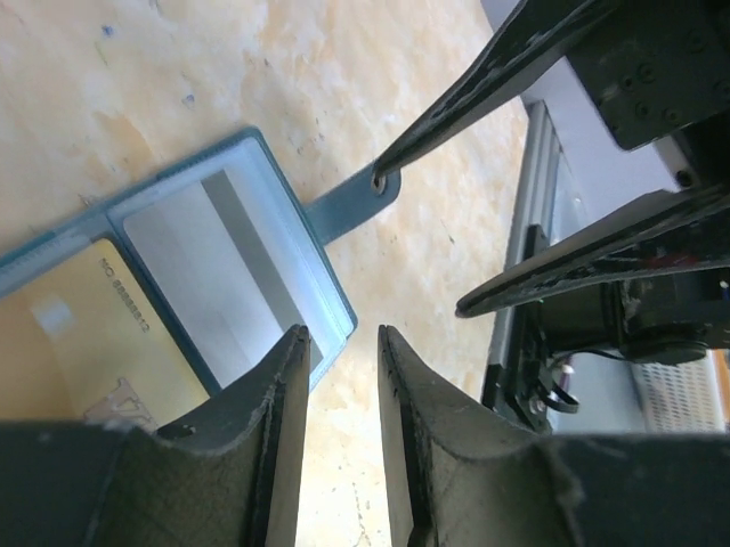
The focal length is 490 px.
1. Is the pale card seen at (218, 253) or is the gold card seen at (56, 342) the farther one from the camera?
the pale card
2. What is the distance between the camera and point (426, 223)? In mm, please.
325mm
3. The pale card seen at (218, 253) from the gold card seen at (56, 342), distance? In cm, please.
5.8cm
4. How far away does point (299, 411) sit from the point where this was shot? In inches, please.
4.3in
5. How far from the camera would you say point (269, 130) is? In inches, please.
8.5in
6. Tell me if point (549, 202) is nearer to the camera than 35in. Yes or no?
yes
